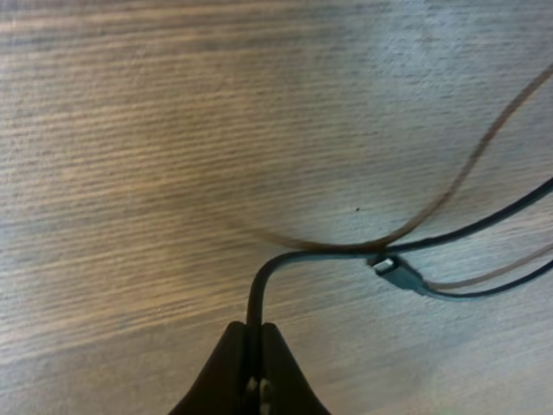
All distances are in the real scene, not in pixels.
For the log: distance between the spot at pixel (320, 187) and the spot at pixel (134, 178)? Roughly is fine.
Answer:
7 centimetres
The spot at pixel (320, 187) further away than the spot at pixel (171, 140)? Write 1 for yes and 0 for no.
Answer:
1
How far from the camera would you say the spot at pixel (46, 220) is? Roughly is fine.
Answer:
Approximately 11 centimetres.
